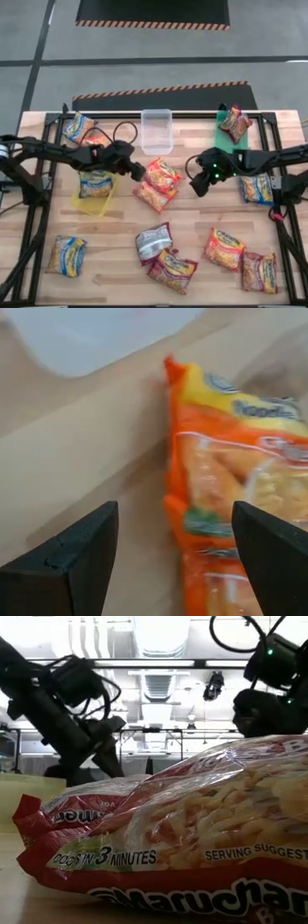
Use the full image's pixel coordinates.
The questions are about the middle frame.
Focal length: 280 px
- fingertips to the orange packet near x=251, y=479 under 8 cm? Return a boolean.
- true
